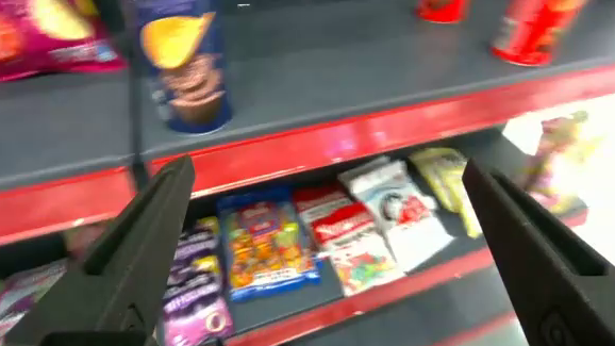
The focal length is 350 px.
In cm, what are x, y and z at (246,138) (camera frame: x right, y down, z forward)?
(-5.2, -2.9, 29.9)

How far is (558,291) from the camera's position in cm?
7.9

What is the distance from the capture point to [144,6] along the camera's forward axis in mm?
228

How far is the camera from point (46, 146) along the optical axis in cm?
29.3

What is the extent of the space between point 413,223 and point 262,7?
49.2 centimetres

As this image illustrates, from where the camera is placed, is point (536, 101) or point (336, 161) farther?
point (536, 101)

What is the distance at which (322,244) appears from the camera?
673 mm

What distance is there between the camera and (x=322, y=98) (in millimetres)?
343

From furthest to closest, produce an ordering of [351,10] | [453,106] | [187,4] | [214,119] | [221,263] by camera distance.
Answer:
[221,263]
[351,10]
[453,106]
[214,119]
[187,4]

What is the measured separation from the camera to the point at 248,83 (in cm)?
37.0

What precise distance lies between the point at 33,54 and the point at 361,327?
0.909 m

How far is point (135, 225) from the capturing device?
94mm

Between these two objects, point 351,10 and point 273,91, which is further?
point 351,10

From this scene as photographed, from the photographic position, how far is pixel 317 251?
2.227ft

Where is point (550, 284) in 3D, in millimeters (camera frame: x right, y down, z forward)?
(58, 27, 82)

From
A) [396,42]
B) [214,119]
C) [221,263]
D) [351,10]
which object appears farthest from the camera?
[221,263]

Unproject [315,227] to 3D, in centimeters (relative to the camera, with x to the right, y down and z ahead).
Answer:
(1.7, 10.9, 68.8)

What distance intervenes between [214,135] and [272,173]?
5.9cm

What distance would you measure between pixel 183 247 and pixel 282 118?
459 mm

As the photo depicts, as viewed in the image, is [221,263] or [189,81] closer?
[189,81]

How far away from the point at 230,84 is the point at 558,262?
1.111 ft

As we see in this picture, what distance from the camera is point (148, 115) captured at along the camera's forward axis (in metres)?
0.324

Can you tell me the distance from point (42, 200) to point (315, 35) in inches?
14.01
